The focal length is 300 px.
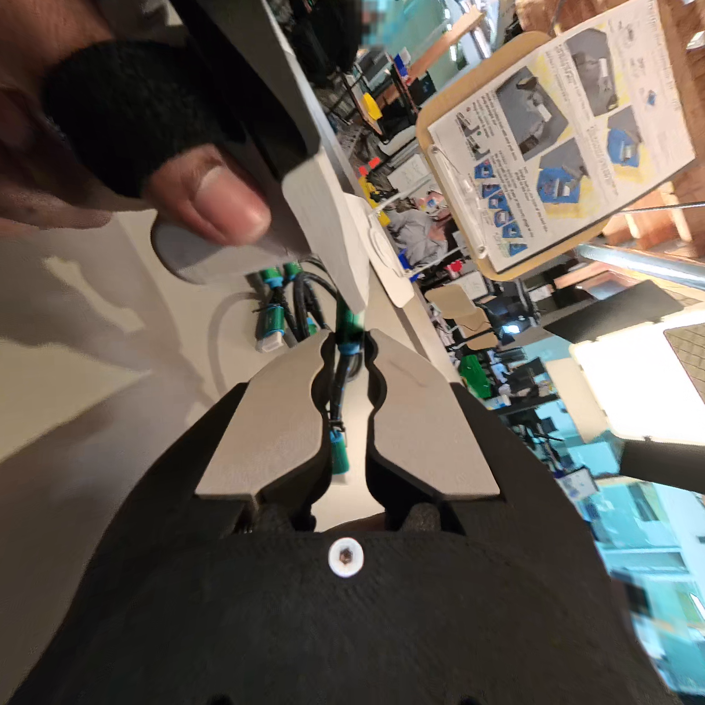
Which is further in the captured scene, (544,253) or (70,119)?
(544,253)

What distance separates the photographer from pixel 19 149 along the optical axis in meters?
0.08

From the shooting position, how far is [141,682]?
0.124 ft

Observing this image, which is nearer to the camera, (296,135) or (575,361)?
(296,135)

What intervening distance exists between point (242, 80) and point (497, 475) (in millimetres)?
107

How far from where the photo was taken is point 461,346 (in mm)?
2369

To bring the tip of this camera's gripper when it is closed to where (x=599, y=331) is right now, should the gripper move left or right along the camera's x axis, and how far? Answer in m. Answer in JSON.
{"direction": "right", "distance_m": 0.462}

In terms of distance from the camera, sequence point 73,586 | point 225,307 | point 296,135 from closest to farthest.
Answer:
point 296,135 < point 73,586 < point 225,307

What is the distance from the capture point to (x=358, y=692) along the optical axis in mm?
37

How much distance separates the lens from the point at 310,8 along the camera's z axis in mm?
3285

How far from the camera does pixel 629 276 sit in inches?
182.36

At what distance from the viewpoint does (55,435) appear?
0.12 m

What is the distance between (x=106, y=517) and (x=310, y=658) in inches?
5.41

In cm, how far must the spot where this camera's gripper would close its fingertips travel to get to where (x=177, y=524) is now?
10.2

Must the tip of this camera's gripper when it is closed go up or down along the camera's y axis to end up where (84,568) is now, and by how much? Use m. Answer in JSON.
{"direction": "down", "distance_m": 0.094}

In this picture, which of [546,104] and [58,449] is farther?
[546,104]

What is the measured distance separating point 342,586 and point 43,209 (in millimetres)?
143

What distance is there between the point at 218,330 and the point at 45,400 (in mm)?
98

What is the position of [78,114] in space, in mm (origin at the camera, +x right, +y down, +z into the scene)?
(-59, -52, 64)

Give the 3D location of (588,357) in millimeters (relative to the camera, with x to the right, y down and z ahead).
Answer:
(485, 9, 609)

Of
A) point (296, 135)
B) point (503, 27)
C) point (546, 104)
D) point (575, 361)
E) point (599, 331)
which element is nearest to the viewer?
point (296, 135)

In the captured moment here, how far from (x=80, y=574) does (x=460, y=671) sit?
150mm

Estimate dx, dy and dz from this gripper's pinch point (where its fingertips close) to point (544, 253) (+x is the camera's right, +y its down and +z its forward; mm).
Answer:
(346, -170, 387)

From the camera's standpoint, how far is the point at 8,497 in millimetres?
109

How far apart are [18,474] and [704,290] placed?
169.03 inches

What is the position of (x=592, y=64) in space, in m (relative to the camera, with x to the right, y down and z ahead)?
(0.381, -0.457, 0.470)

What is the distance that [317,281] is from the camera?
1.116 feet
